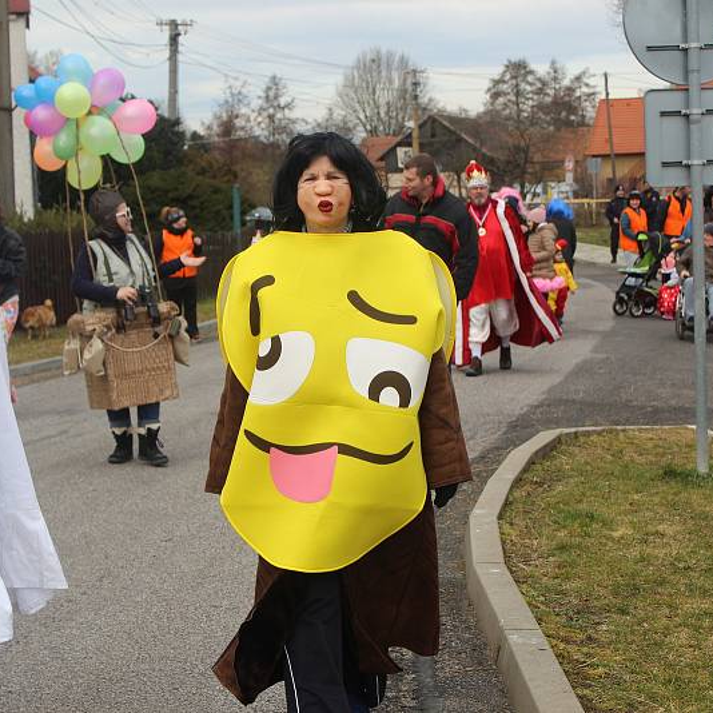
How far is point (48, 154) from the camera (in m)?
11.023
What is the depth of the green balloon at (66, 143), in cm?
1067.2
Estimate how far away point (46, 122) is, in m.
10.594
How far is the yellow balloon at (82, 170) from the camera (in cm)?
1097.7
